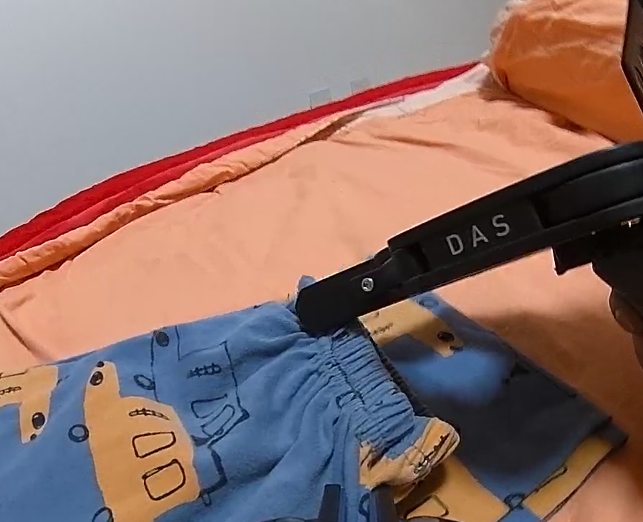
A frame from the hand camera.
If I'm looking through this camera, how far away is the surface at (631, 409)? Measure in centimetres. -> 20.4 cm
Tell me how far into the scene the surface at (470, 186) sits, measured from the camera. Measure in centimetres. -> 42.2 cm
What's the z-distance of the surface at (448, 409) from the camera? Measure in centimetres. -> 21.4 cm
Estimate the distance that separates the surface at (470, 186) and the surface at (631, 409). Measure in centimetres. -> 25.3 cm
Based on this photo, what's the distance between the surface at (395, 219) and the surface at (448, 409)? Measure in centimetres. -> 19.0 cm
